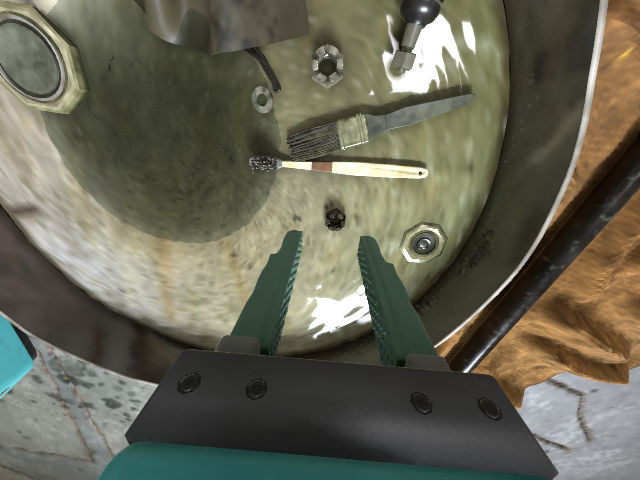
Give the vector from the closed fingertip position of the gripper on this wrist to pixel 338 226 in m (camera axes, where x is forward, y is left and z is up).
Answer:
(0.088, -0.013, 0.018)

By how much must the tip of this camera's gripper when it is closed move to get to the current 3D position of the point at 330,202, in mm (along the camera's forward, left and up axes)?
(89, -4, 45)

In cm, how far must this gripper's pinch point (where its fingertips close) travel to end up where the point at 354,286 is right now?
15.2

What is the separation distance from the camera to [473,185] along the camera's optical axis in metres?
0.245

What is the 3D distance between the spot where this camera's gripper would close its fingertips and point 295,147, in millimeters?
117

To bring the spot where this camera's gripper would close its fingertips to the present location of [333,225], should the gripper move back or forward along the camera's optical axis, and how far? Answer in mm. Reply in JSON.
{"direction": "forward", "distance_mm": 91}

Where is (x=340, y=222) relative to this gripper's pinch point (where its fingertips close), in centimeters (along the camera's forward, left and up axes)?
(8.8, -1.5, 2.2)

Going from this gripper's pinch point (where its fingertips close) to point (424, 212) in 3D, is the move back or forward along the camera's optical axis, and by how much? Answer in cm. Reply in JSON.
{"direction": "forward", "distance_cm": 9.0}

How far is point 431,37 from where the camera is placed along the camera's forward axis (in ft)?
0.641

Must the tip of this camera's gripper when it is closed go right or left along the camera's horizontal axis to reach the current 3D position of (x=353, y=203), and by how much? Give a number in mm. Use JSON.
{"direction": "right", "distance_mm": 30}

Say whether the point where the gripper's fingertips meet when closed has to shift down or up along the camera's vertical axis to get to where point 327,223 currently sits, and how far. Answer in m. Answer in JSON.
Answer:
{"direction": "up", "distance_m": 0.021}

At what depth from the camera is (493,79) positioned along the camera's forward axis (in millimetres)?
206

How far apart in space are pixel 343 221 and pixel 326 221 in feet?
0.061

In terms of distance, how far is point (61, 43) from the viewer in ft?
0.669

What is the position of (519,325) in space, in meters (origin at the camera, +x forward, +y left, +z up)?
(0.338, -0.293, -0.125)

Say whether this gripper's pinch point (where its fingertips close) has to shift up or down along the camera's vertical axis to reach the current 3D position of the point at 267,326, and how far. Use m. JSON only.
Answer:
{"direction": "down", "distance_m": 0.028}

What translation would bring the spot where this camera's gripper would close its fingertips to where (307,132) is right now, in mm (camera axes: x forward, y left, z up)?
(53, 20, 106)

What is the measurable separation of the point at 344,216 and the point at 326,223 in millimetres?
21

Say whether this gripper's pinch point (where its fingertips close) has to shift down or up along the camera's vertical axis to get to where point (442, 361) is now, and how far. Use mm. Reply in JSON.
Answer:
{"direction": "down", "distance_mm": 35}

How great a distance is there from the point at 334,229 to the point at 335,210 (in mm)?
22
